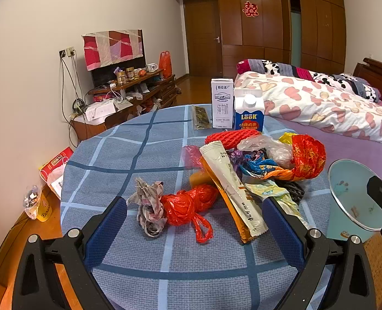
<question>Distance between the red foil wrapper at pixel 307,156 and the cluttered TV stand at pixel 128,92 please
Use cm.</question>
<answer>161.6 centimeters</answer>
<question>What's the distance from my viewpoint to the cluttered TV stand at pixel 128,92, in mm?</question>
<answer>1484 millimeters</answer>
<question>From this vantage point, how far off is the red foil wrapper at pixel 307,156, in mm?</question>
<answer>207 millimeters</answer>
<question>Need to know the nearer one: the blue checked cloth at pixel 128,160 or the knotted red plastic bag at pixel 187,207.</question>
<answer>The knotted red plastic bag</answer>
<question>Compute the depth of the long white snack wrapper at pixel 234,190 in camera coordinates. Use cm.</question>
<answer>21.6 centimeters</answer>
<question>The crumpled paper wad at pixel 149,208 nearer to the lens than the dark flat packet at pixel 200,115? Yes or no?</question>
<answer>Yes</answer>
